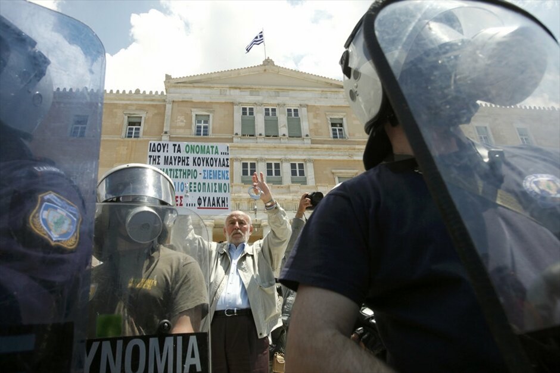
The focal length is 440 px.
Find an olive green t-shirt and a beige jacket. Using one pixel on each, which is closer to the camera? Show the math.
Olive green t-shirt: pixel (145, 290), depth ≈ 168.9 cm
Beige jacket: pixel (253, 270), depth ≈ 320.9 cm
Compare the depths: 168.9 < 320.9
Closer: olive green t-shirt
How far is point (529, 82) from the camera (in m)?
1.260
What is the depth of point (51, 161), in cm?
137.0
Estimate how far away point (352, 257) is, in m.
1.318
